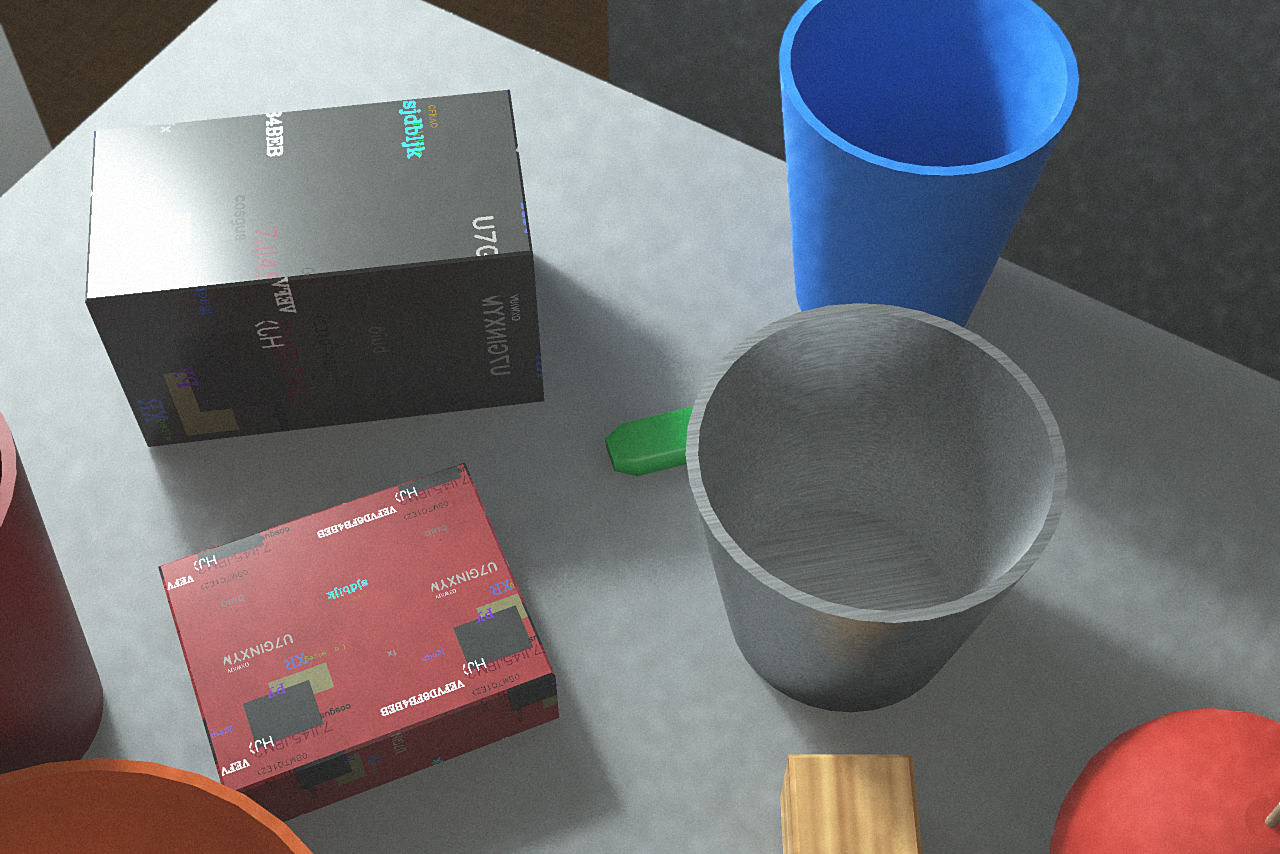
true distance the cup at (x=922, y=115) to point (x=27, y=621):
11.6 inches.
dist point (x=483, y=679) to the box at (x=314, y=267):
4.7 inches.
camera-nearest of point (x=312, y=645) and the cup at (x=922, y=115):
Point (x=312, y=645).
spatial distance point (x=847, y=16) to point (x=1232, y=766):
9.2 inches.
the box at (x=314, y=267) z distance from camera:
17.6 inches.
